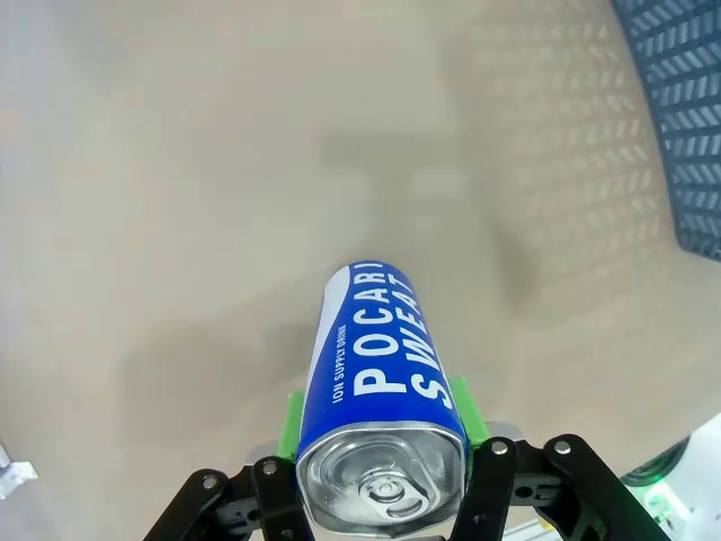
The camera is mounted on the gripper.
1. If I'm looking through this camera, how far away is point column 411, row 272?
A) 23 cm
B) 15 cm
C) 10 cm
A
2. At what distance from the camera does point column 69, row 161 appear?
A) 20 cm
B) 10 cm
A
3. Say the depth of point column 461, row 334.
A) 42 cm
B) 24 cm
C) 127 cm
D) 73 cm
B
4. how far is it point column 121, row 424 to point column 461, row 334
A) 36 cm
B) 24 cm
B
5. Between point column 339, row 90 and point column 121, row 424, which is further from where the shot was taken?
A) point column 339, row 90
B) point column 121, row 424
B
